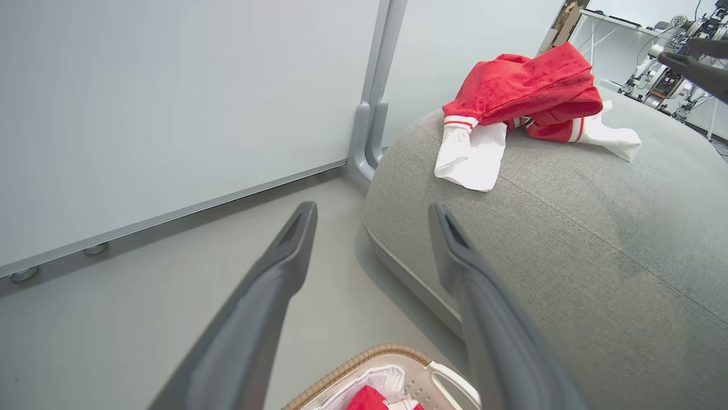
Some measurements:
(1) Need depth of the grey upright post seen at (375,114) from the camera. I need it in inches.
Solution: The depth is 28.3 in.
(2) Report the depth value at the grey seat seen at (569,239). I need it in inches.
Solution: Maybe 11.7 in.
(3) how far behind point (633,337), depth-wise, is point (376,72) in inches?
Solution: Point (376,72) sits 15.4 in further back.
